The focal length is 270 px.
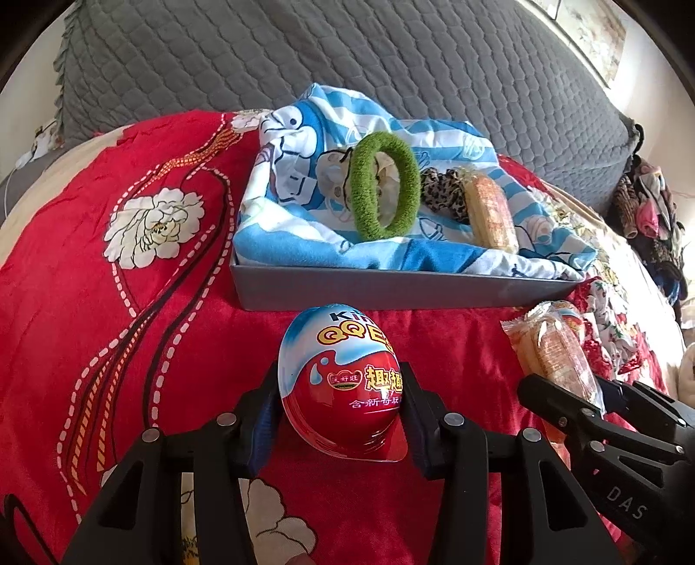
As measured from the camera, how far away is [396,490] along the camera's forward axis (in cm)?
10.8

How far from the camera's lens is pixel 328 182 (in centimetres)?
20.4

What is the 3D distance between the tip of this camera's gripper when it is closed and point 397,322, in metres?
0.057

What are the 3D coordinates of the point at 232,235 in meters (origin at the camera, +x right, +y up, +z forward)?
(-0.081, 0.046, 0.182)

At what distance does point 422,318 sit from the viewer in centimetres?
17.5

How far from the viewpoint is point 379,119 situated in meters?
0.249

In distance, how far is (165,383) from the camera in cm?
11.3

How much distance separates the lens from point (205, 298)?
148 mm

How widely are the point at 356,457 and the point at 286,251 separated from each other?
98 mm

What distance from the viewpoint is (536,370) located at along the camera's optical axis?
11.4cm

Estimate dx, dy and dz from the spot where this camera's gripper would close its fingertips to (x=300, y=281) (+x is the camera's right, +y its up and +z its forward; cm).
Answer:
(-2.2, 4.3, 0.8)

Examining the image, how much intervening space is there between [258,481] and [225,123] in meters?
0.415

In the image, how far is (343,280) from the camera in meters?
0.142

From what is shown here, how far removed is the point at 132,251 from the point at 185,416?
4.83 inches

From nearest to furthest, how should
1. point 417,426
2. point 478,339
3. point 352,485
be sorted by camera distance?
point 417,426 → point 352,485 → point 478,339

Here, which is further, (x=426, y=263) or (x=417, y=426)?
(x=426, y=263)

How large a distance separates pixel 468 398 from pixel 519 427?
0.046m

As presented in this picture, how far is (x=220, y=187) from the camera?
20.6 centimetres

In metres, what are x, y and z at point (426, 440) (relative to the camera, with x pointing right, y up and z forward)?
(0.025, -0.043, 0.070)

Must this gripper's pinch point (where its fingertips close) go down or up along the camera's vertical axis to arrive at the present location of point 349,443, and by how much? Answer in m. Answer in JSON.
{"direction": "down", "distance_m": 0.017}

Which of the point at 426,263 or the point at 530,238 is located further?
the point at 530,238

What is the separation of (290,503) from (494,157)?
413mm

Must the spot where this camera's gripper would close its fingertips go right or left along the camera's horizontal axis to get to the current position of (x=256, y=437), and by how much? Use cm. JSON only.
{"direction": "left", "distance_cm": 2.6}

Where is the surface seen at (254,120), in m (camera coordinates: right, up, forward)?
(-0.136, 0.270, 0.328)

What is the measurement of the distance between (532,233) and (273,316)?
259 millimetres

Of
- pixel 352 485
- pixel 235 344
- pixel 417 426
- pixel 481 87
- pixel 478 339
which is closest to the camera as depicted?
pixel 417 426
